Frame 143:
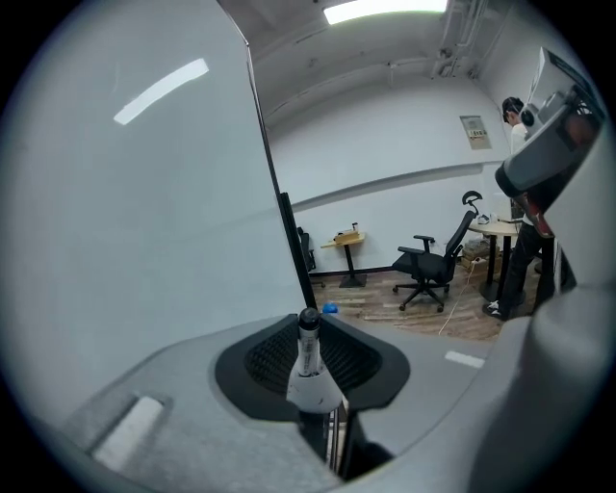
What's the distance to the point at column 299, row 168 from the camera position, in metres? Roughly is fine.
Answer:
2.5
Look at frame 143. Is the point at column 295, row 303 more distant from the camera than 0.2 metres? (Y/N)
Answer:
Y
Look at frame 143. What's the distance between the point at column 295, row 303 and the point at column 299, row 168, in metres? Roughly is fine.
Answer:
2.7
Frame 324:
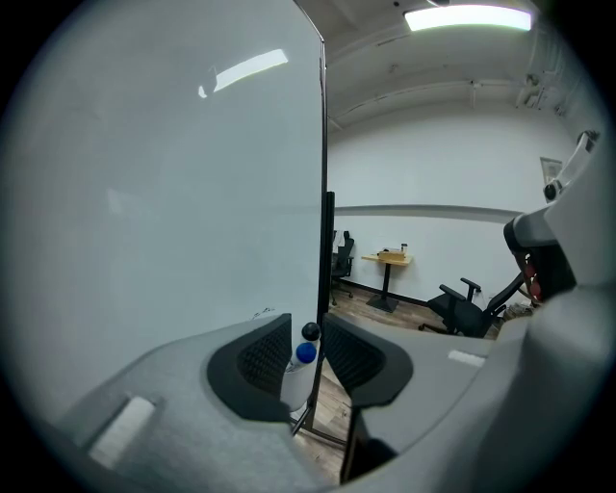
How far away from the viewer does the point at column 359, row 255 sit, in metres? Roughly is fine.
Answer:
2.6
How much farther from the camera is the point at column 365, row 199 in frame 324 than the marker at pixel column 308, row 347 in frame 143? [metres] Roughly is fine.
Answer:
2.3
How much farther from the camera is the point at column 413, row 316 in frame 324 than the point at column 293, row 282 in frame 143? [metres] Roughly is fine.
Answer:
1.4
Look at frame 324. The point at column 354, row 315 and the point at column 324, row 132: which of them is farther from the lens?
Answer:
point at column 354, row 315
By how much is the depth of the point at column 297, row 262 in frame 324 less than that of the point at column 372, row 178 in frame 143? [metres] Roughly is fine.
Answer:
1.8
